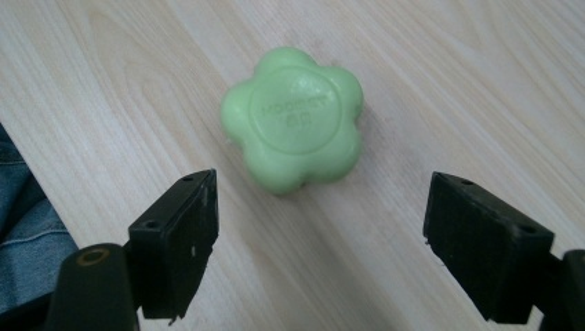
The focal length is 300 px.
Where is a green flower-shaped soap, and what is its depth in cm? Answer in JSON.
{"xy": [291, 109], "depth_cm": 12.5}
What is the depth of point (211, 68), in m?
0.165
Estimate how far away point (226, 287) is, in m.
0.145
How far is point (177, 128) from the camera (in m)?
0.158
